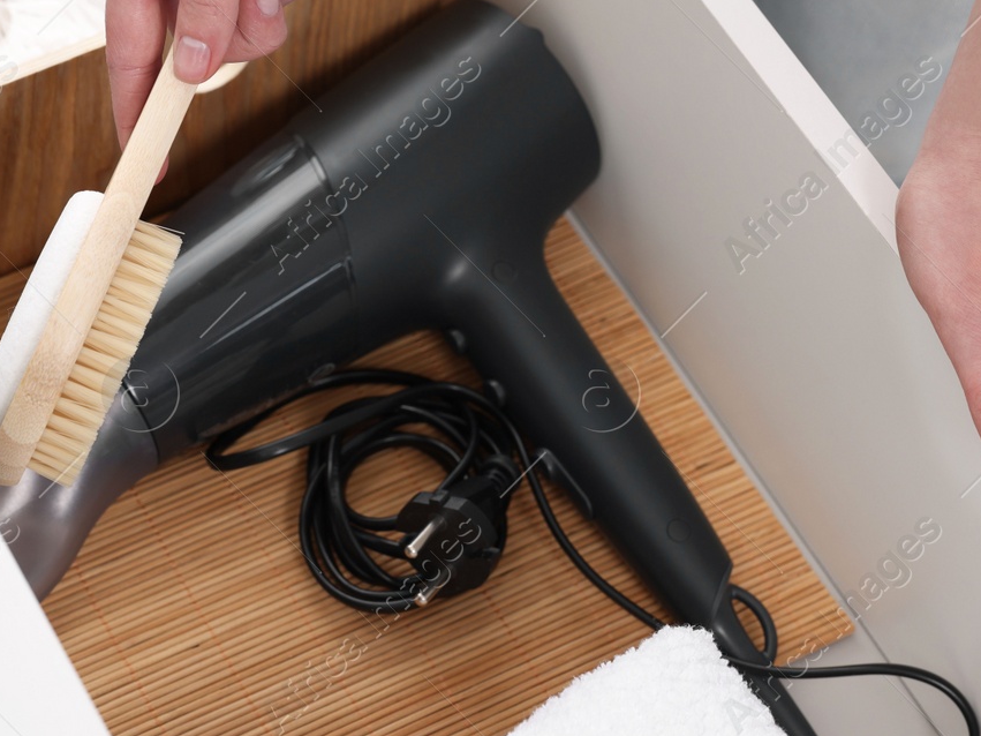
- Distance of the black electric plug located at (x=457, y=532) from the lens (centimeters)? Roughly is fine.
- 69 cm.
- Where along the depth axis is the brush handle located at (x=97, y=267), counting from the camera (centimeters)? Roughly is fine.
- 62 cm.
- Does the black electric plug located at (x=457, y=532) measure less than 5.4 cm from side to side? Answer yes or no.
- Yes.
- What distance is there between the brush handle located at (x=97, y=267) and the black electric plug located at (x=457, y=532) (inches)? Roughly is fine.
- 6 in.
